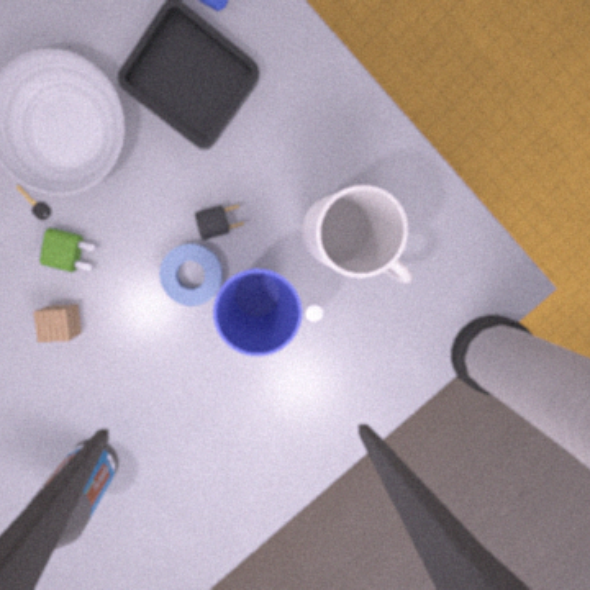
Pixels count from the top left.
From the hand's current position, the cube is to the left.
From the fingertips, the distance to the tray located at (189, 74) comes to 41.4cm.
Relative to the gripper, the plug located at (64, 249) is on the left.
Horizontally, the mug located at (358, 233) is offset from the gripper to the right.
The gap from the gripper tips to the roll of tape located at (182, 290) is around 33.6cm.
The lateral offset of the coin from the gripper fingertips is 9.0cm right.
